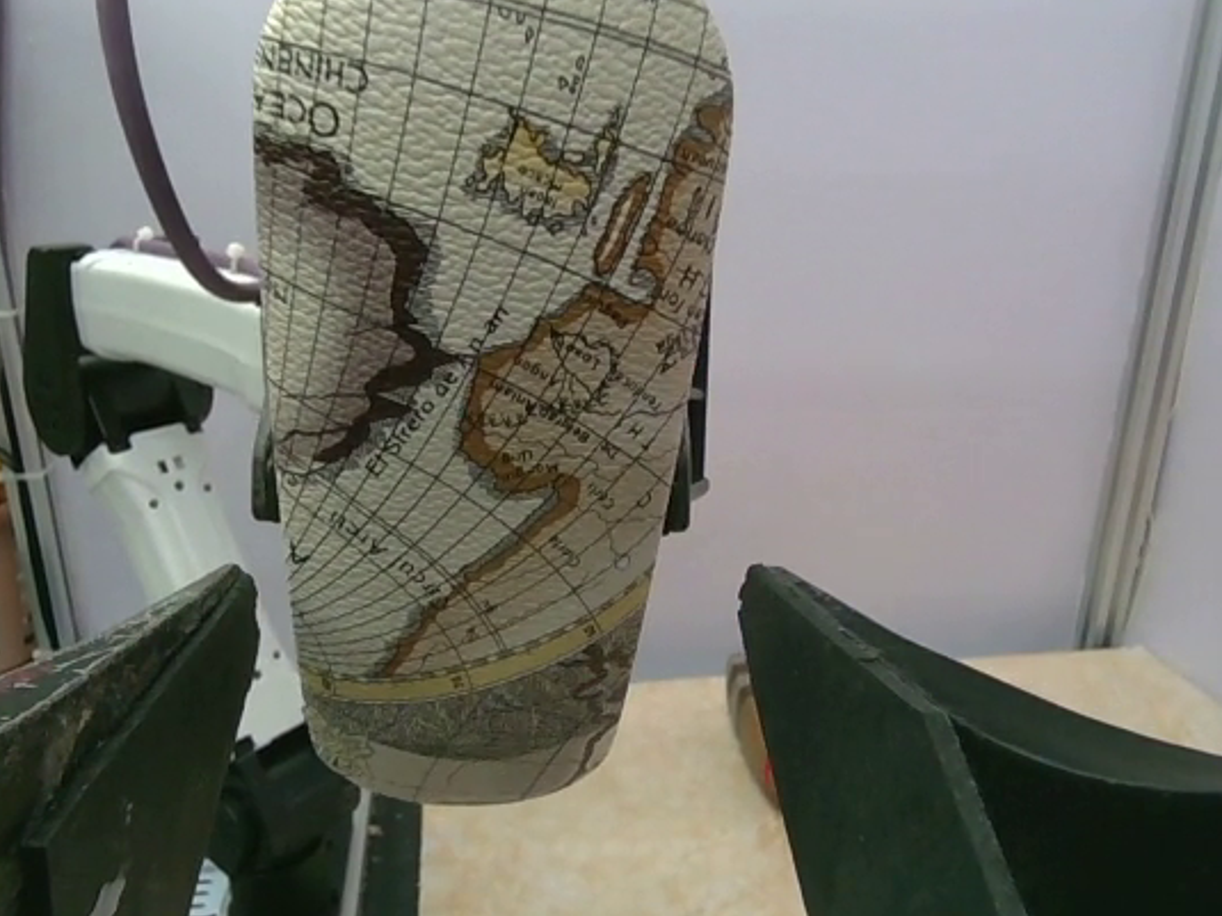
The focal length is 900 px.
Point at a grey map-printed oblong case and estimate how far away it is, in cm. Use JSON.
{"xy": [494, 83], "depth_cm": 10.1}
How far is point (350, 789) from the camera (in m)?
0.555
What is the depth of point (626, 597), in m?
0.146
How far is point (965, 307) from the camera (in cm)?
80.9
